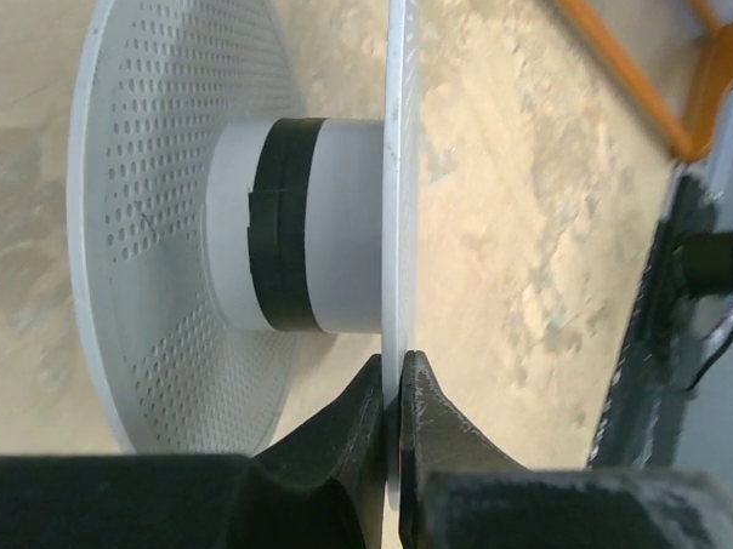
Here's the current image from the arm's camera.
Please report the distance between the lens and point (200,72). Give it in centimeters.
16.5 centimeters
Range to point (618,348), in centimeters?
44.9 centimeters
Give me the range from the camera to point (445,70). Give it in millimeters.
370 millimeters
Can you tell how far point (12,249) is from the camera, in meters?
0.242 meters
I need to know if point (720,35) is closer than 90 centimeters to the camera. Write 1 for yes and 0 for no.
1
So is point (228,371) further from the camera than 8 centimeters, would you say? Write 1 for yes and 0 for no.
1
